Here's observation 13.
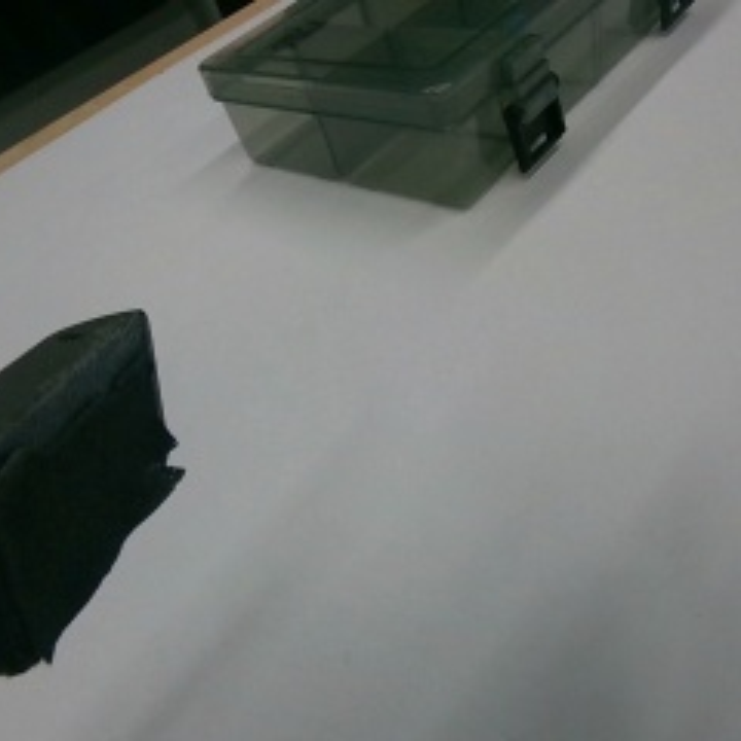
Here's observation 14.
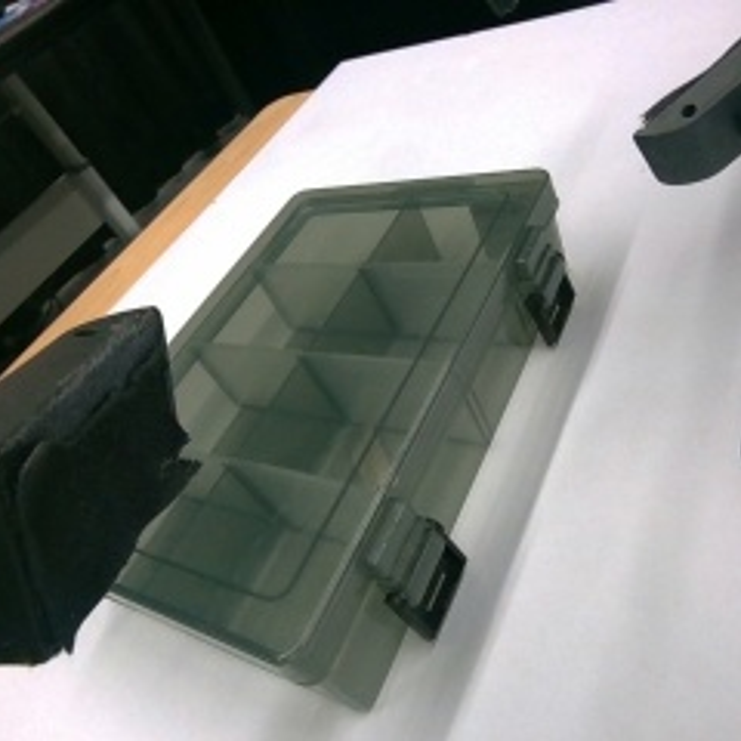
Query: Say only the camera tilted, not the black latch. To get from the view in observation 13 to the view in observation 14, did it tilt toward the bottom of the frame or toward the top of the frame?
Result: Toward the top of the frame
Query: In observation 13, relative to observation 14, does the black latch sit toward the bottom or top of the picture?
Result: Top
